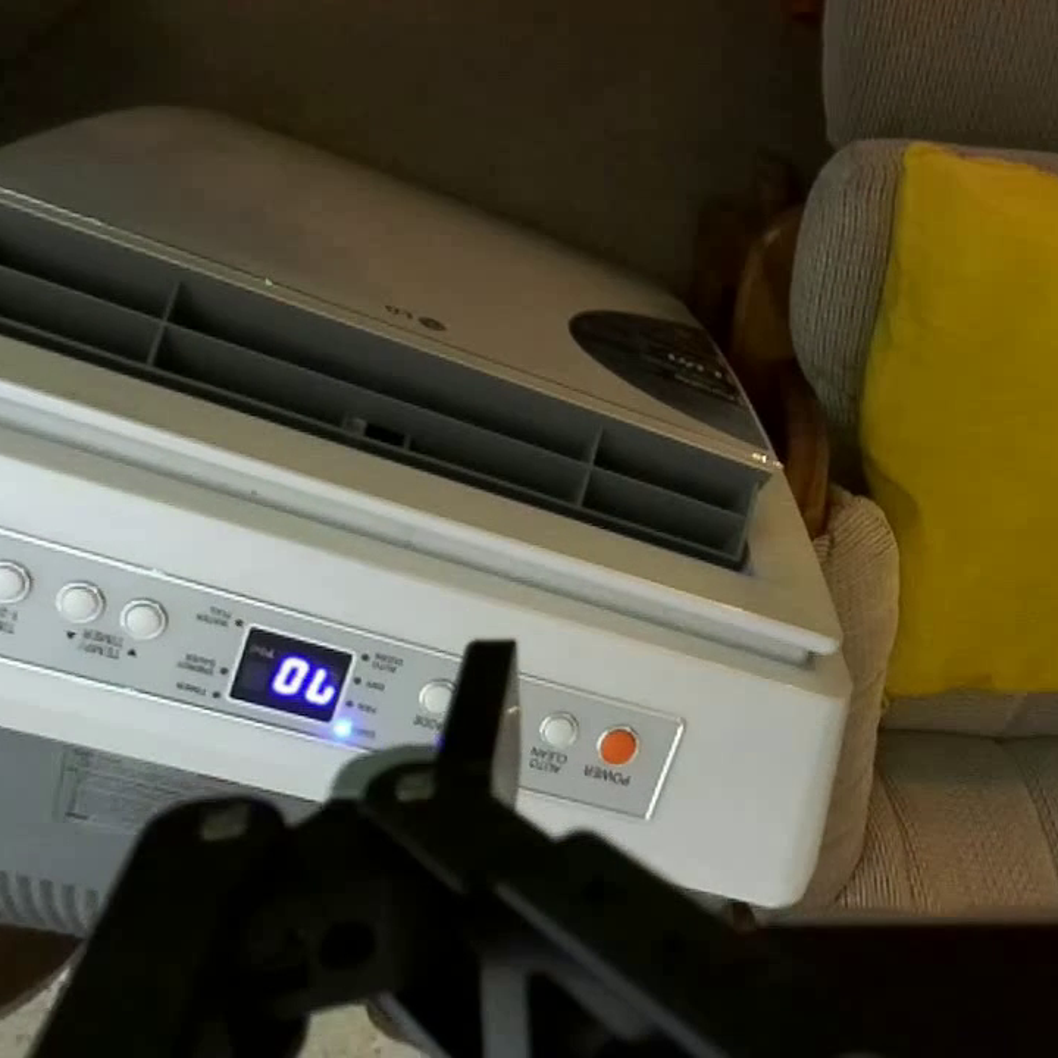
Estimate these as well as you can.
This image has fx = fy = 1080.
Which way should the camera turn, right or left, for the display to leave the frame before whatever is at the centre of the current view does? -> right
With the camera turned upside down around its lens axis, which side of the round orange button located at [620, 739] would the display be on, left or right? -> right
